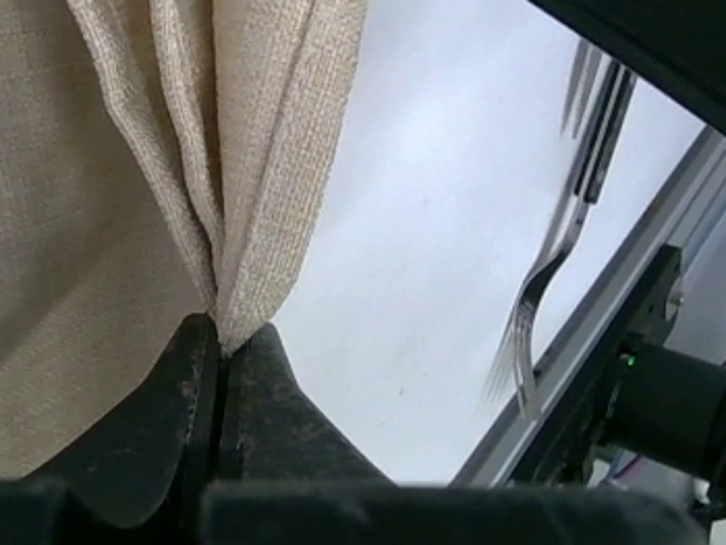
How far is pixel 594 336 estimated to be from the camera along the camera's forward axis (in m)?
0.45

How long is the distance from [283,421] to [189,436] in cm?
1.1

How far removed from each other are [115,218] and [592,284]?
12.65 inches

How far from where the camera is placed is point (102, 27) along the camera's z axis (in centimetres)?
11.8

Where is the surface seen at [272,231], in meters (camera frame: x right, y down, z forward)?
(-0.014, -0.006, 0.120)

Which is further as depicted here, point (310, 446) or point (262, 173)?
point (262, 173)

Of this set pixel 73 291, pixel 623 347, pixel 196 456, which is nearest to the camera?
pixel 196 456

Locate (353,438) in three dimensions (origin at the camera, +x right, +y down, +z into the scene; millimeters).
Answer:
(-4, 56, 281)

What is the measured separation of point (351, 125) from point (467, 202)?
83 millimetres

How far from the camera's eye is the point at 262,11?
0.12 m

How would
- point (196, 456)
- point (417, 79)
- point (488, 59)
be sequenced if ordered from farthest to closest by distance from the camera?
point (488, 59), point (417, 79), point (196, 456)

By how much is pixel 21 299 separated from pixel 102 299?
0.066 feet

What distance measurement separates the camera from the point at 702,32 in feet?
0.42

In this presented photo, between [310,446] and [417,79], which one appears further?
[417,79]

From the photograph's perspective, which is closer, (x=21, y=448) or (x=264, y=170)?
(x=264, y=170)

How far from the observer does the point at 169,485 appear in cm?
7.2

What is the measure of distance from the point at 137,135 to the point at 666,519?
4.20 inches

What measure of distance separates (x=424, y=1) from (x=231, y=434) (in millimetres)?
184

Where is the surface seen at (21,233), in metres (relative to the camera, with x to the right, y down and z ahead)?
(-0.066, -0.008, 0.150)

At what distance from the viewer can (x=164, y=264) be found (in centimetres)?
18.3

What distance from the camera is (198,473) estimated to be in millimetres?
78

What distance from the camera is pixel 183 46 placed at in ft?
0.40

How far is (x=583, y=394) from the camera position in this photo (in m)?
0.45
